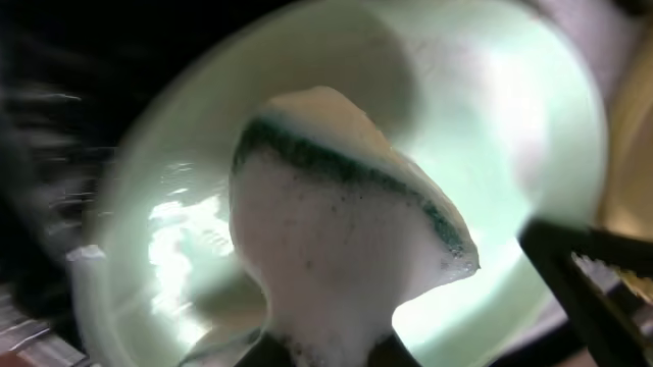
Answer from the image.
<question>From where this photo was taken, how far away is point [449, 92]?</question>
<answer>0.109 m</answer>
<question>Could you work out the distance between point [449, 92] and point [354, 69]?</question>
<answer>0.035 m</answer>
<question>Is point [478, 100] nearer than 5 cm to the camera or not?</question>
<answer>No</answer>
